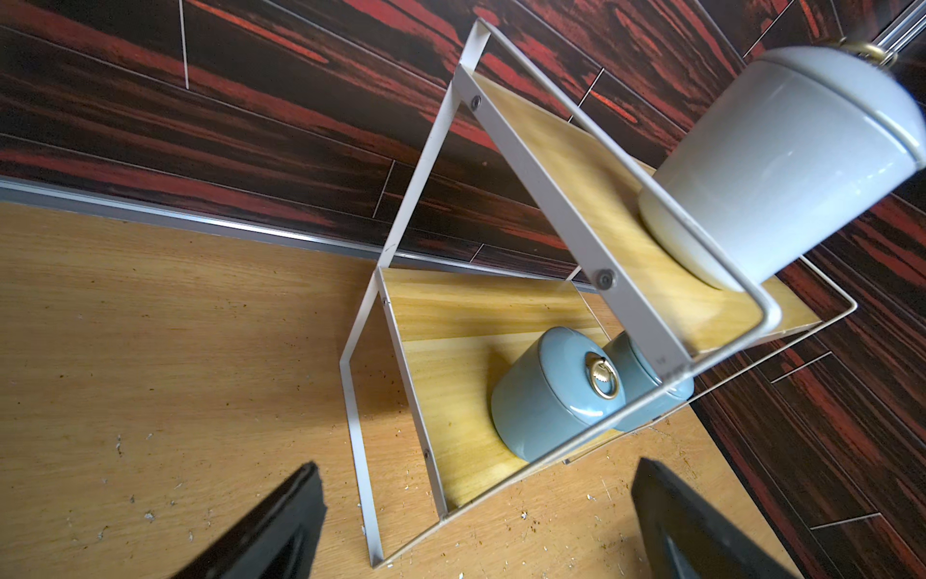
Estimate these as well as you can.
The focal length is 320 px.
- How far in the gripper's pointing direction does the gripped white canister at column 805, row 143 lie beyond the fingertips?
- About 6.8 cm along the axis.
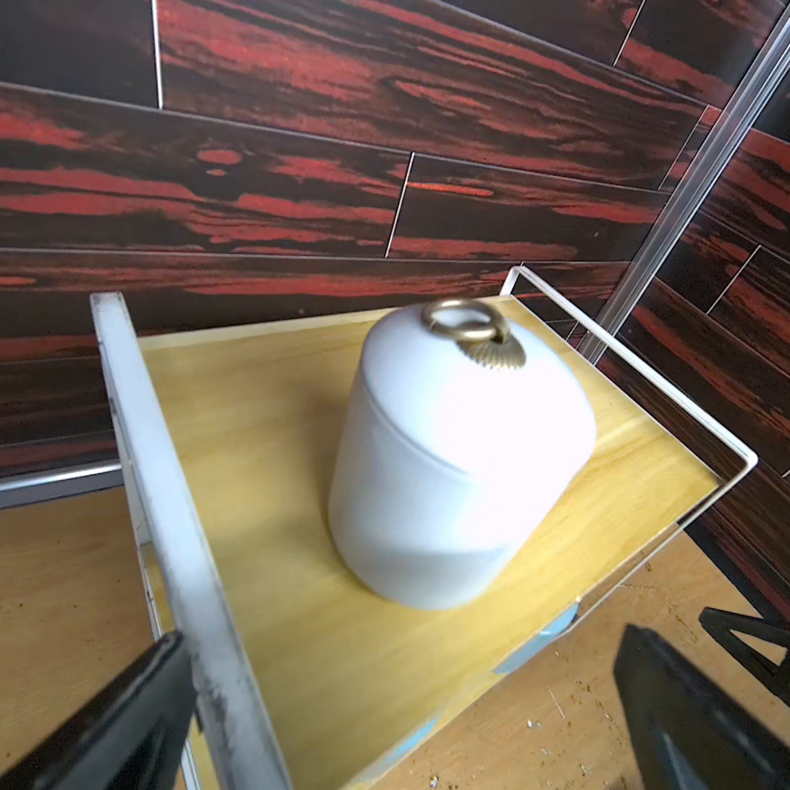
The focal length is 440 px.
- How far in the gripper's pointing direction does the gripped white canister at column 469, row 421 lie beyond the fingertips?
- About 3.5 cm along the axis.
